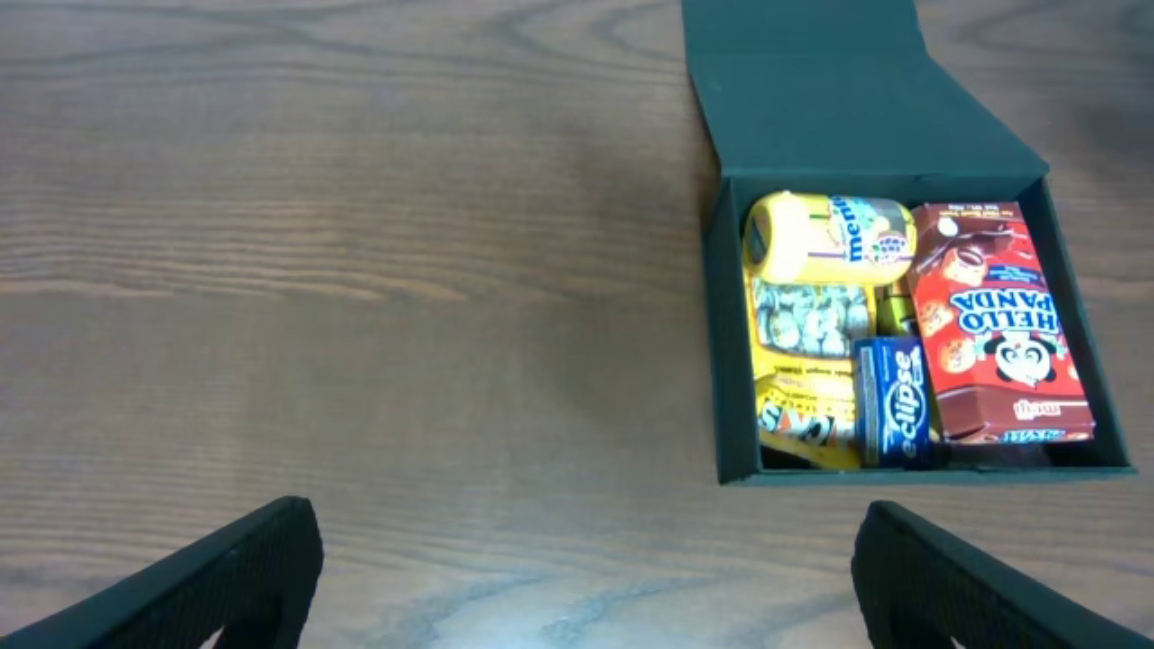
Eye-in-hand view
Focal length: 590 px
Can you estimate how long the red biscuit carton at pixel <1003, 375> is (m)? around 0.143 metres
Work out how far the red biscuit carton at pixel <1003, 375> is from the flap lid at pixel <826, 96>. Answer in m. around 0.232 metres
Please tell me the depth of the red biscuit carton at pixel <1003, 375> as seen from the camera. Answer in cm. around 31.2 centimetres
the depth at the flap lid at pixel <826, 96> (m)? around 0.428 metres
